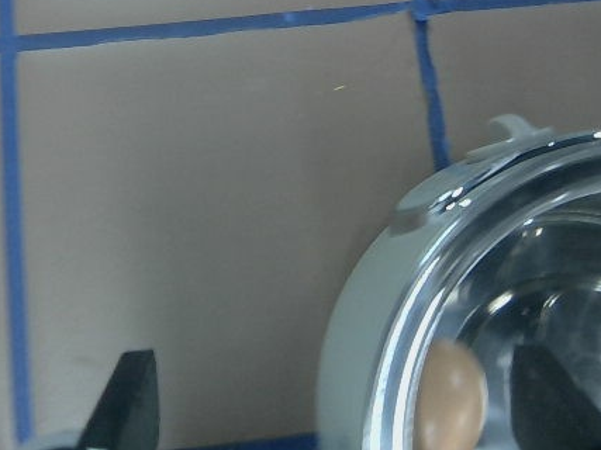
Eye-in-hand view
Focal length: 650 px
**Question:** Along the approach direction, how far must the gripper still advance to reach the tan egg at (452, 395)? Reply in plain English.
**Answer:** The gripper's remaining advance to be level with the tan egg at (452, 395) is 0.128 metres.

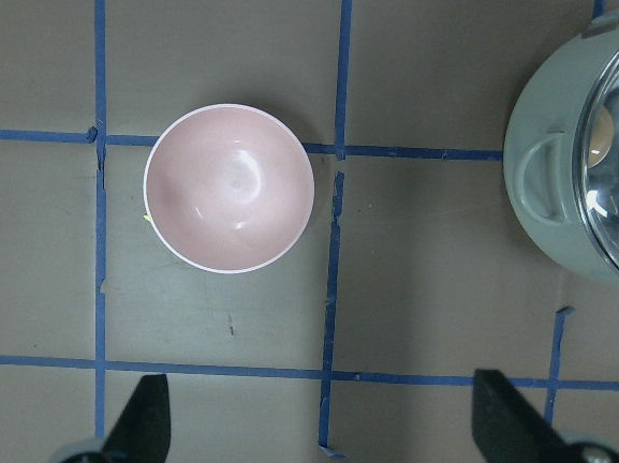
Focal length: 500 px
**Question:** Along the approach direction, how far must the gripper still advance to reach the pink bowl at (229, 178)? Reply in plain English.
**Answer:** The gripper's remaining advance to be level with the pink bowl at (229, 178) is 0.340 metres.

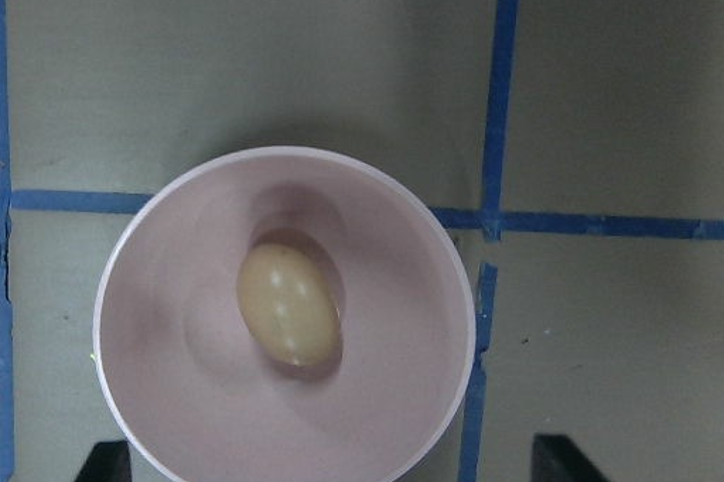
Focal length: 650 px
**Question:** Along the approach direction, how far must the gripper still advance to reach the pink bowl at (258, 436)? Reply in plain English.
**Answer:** The gripper's remaining advance to be level with the pink bowl at (258, 436) is 0.135 metres.

